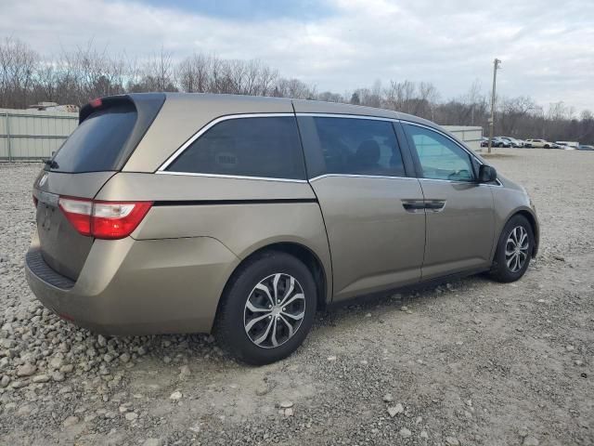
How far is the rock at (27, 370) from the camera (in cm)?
304.1
